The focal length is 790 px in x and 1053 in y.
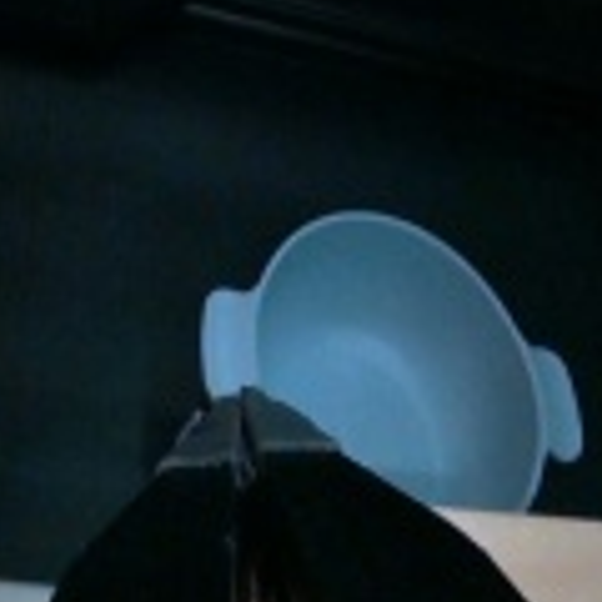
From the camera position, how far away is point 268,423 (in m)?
0.125

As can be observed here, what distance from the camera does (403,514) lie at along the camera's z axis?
97mm

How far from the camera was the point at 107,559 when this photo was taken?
0.087 metres

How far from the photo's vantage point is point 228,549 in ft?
0.298

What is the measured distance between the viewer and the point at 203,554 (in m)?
0.088

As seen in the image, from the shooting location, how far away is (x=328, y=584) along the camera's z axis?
84 mm
